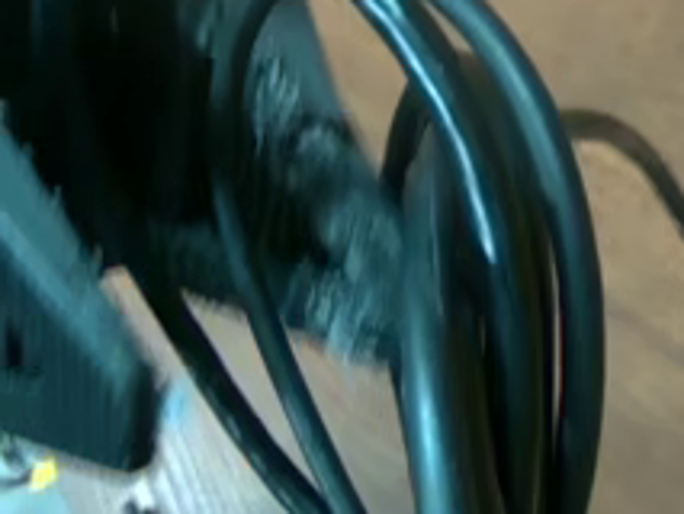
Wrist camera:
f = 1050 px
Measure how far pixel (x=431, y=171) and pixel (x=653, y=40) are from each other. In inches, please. 22.4 inches
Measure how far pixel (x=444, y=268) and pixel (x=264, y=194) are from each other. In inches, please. 2.8 inches
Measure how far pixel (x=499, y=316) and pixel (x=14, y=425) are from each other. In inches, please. 2.6 inches
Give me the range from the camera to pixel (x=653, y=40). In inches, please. 24.4 inches
